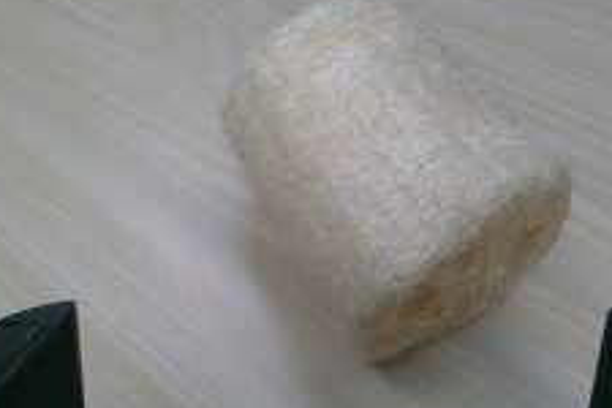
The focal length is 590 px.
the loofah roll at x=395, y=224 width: 57 millimeters.
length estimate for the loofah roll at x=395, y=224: 88 millimeters.
